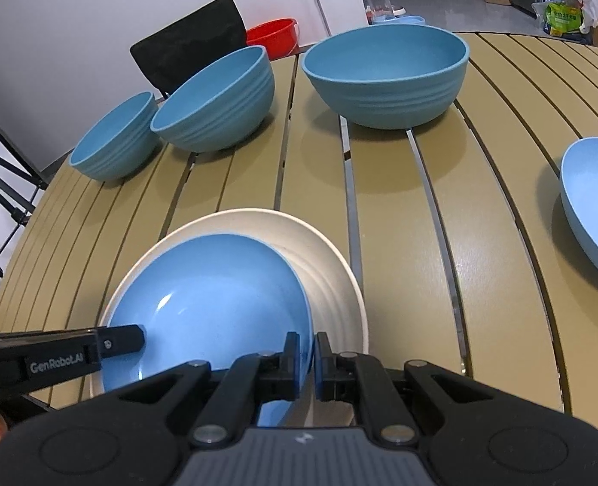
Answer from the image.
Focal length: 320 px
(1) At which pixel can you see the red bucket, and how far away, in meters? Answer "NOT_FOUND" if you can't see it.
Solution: (x=275, y=34), 1.231 metres
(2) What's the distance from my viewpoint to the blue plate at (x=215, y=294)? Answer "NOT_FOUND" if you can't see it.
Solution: The blue plate at (x=215, y=294) has a depth from the camera of 0.181 metres.
